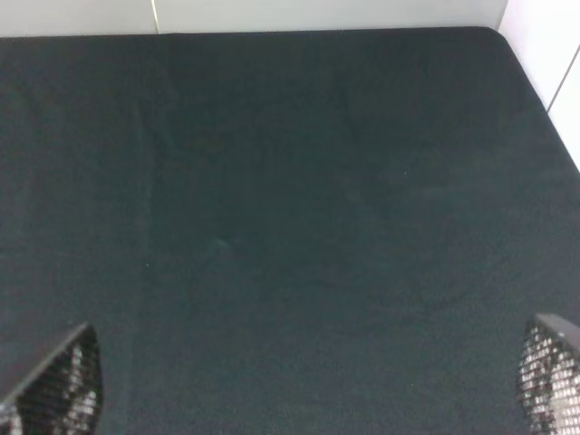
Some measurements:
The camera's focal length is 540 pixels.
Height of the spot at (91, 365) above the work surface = 24.6 centimetres.
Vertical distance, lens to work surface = 35.3 centimetres.
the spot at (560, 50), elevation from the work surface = 5.0 centimetres.
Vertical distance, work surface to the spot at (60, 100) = 0.0 centimetres.
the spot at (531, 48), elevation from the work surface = 1.9 centimetres.
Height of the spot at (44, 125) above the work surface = 0.0 centimetres.
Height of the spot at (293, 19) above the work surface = 1.6 centimetres.
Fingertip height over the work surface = 24.2 centimetres.
